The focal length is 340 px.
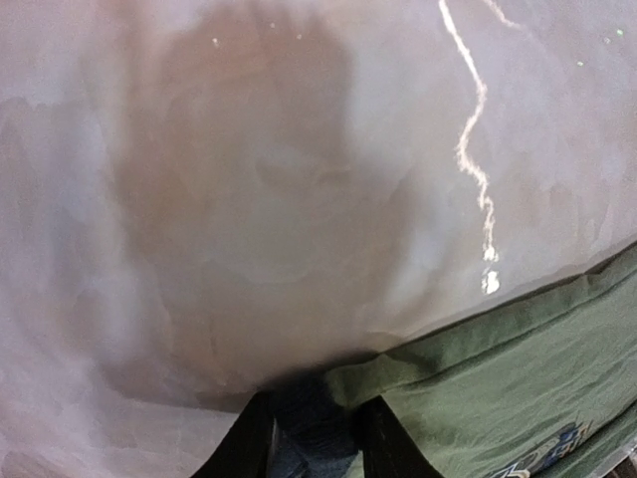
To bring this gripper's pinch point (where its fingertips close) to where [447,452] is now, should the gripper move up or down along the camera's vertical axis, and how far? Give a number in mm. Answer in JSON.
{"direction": "down", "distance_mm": 50}

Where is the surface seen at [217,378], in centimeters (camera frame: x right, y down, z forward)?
(-2.7, 4.0, 8.6)

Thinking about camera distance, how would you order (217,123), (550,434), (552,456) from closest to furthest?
(217,123)
(550,434)
(552,456)

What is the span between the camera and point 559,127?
7.4cm

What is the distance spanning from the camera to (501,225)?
0.08 m

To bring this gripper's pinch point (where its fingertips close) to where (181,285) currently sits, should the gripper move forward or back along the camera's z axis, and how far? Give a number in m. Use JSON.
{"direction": "back", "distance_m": 0.020}

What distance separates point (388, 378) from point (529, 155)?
0.07 meters

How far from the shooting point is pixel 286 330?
0.270ft

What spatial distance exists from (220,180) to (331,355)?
0.06 meters

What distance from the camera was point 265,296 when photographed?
77 millimetres

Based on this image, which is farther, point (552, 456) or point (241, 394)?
point (552, 456)

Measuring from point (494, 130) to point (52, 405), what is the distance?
0.516 ft

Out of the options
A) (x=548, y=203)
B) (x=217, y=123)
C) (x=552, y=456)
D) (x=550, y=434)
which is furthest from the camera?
(x=552, y=456)

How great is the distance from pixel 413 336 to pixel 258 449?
0.05m

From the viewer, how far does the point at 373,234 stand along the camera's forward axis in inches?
2.98

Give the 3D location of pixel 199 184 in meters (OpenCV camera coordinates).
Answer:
(-0.023, -0.010, 0.064)

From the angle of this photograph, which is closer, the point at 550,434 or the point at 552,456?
the point at 550,434

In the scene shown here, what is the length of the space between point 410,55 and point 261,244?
5.1 cm

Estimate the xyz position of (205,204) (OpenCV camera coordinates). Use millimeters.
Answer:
(-22, -6, 66)

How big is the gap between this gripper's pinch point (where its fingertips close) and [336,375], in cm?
1.4

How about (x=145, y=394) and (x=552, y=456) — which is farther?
(x=552, y=456)

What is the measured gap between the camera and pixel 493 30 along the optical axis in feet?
0.20

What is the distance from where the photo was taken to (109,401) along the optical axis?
8.4 cm

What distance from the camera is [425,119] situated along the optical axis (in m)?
0.07

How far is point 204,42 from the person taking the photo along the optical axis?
5.3cm

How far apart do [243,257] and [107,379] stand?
0.195 feet

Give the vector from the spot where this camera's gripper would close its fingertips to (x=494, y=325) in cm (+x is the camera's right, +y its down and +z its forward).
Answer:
(5.7, -2.3, 0.4)
